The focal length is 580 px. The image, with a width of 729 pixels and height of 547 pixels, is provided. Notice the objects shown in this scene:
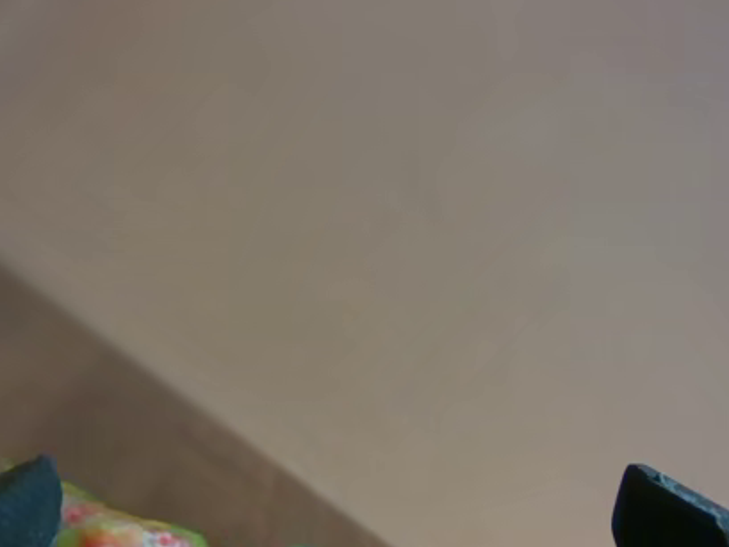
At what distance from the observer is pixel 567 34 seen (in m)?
0.425

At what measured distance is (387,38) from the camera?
1.377ft

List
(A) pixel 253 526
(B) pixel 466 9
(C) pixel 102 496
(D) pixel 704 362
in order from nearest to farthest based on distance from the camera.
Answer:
1. (C) pixel 102 496
2. (B) pixel 466 9
3. (A) pixel 253 526
4. (D) pixel 704 362

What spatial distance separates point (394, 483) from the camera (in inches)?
21.70

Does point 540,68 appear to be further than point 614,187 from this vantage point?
No

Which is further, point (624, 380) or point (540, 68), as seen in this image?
point (624, 380)

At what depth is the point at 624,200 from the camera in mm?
469

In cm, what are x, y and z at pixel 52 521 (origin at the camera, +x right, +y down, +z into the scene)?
(-5.1, 4.0, 9.0)

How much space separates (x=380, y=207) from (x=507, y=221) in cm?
10.3

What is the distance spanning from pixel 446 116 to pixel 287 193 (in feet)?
0.442

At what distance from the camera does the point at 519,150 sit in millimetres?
452

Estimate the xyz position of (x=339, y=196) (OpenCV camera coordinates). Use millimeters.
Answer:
(-20, -60, 457)

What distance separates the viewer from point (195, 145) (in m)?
0.435

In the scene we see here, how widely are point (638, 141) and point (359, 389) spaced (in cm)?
30.3

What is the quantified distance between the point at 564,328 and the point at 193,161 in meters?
0.337

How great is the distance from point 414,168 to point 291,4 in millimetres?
149

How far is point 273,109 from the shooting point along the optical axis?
432 millimetres

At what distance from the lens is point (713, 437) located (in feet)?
1.803

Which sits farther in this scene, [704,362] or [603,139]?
[704,362]

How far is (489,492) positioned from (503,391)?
4.43 inches

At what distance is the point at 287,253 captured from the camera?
470 millimetres

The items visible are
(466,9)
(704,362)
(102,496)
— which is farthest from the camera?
(704,362)

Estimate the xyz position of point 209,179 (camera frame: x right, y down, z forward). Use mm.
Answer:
(-121, -73, 445)
